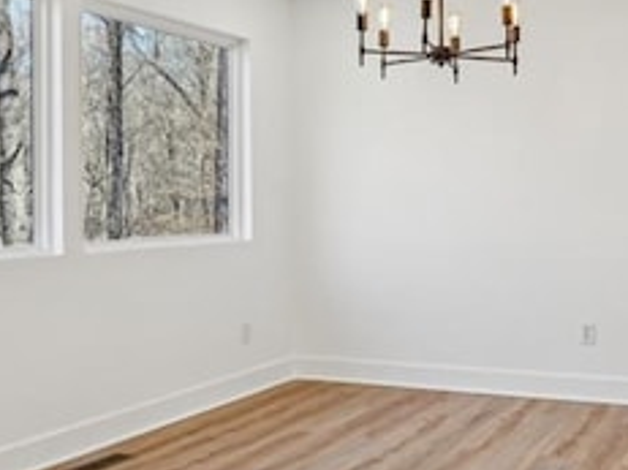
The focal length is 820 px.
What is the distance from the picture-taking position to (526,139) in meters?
4.70

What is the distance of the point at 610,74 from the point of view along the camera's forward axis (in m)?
4.40

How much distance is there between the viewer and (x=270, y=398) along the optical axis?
5.14m

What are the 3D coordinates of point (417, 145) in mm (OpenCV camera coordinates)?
(665, -571, 5105)

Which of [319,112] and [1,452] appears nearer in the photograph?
[1,452]

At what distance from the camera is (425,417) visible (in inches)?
177

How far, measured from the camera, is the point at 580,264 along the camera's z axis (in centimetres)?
458

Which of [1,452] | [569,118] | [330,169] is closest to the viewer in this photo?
[1,452]

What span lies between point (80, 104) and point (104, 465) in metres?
1.69

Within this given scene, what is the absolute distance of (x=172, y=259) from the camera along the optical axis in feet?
15.4

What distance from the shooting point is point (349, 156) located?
17.7 ft

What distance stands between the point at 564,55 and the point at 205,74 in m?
2.16

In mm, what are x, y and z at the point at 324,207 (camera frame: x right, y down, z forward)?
(100, -192, 5518)

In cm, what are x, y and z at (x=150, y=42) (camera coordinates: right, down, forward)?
(-87, -109, 473)

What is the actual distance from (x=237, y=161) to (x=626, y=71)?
244 cm

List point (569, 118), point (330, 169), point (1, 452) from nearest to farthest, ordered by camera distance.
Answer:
point (1, 452), point (569, 118), point (330, 169)

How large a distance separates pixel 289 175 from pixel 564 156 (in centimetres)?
189

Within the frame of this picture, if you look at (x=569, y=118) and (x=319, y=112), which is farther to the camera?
(x=319, y=112)

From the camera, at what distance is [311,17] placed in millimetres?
5448

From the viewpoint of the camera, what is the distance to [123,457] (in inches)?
162

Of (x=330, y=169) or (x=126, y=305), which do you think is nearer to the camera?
(x=126, y=305)

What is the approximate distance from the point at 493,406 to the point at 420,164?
1.53m

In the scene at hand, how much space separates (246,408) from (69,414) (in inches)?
41.9
